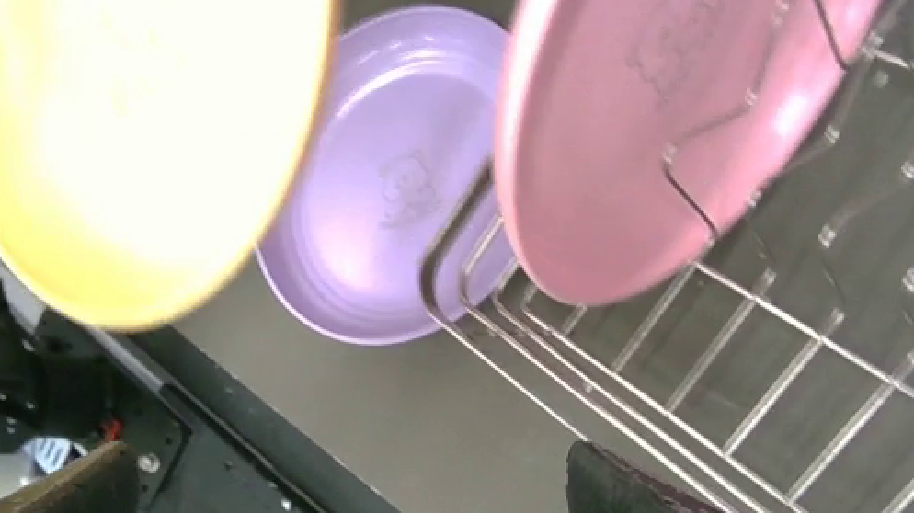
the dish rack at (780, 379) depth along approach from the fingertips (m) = 0.119
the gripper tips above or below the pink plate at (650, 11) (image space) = below
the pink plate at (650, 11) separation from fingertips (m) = 0.196
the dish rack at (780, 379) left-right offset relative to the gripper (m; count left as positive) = -0.189
